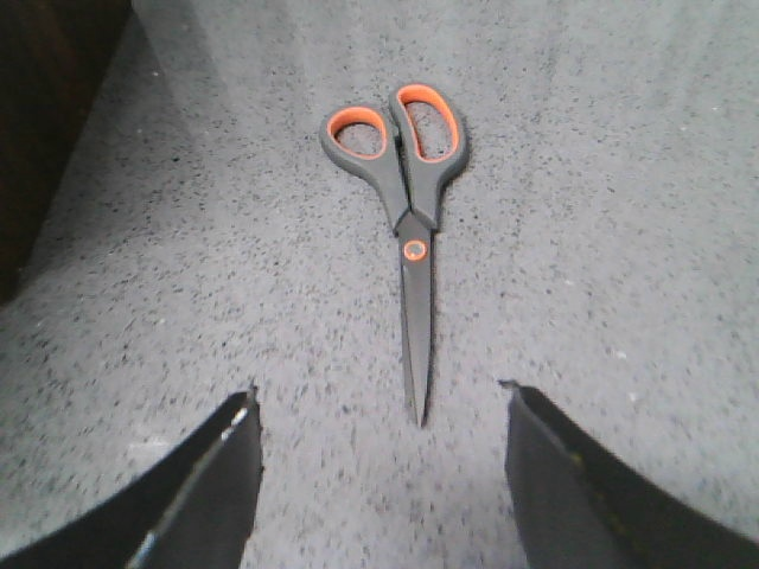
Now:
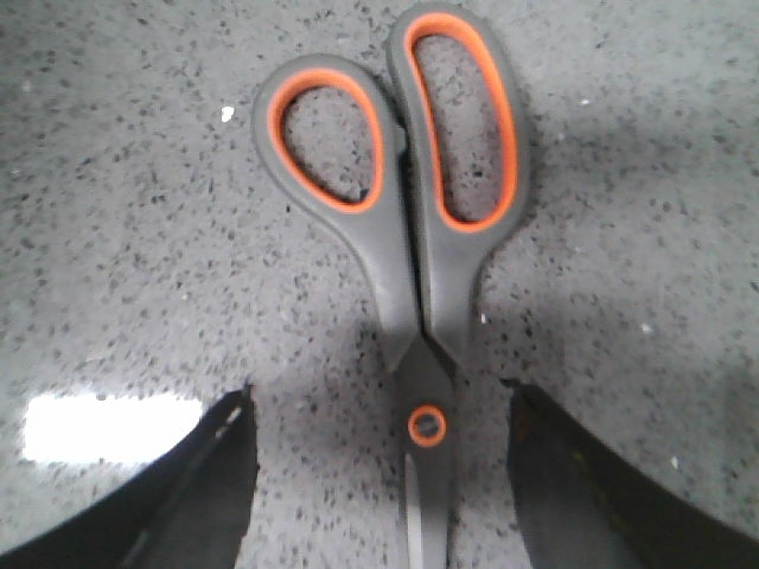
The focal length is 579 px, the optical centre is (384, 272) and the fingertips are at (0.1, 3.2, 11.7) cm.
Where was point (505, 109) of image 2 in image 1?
[452, 119]
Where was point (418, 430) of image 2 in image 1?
[409, 252]
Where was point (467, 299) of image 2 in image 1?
[434, 190]
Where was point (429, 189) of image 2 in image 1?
[412, 147]
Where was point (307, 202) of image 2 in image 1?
[347, 157]
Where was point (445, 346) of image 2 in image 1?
[423, 211]
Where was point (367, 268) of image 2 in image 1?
[378, 184]
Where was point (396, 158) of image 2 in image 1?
[394, 138]
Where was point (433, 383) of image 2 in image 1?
[417, 232]
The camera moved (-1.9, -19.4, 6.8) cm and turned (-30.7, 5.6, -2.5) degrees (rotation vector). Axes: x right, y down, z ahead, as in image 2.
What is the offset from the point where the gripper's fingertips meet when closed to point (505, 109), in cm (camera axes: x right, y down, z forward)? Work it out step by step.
Same point in image 1: (452, 119)
Lens distortion: small
Corrected for the turn = (452, 119) rotated by (30.7, -5.6, 2.5) degrees = (426, -310)
Disparity in y = -310 − 109 = -419 px
Pixels from centre = -310 − 272 = -582 px
Depth = (focal length × move down − pixels from centre × move ahead) ÷ disparity = (579 × (-19.4) − (-582) × 6.8) ÷ (-419) = (-11232.6 − (-3957.6)) ÷ (-419) = -7275 ÷ (-419) = 17.4 cm
Right of the camera = (x − centre x) × depth ÷ focal length = (505 − 384) × 17.4 ÷ 579 = 3.6 cm
Down from the camera = (y − centre y) × depth ÷ focal length = (109 − 272) × 17.4 ÷ 579 = -4.9 cm
Offset = (right, down, depth) − fingertips = (3.6, -4.9, 17.4) − (0.1, 3.2, 11.7) = (3.5, -8.1, 5.7) cm
Between the fingers? no
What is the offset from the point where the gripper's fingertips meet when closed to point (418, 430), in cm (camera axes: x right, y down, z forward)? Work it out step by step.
Same point in image 1: (409, 252)
Lens distortion: small
Corrected for the turn = (409, 252) rotated by (30.7, -5.6, 2.5) degrees = (359, -100)
Disparity in y = -100 − 430 = -530 px
Pixels from centre = -100 − 272 = -372 px
Depth = (focal length × move down − pixels from centre × move ahead) ÷ disparity = (579 × (-19.4) − (-372) × 6.8) ÷ (-530) = (-11232.6 − (-2529.6)) ÷ (-530) = -8703 ÷ (-530) = 16.4 cm
Right of the camera = (x − centre x) × depth ÷ focal length = (418 − 384) × 16.4 ÷ 579 = 1.0 cm
Down from the camera = (y − centre y) × depth ÷ focal length = (430 − 272) × 16.4 ÷ 579 = 4.5 cm
Offset = (right, down, depth) − fingertips = (1.0, 4.5, 16.4) − (0.1, 3.2, 11.7) = (0.9, 1.3, 4.7) cm
Between the fingers? no
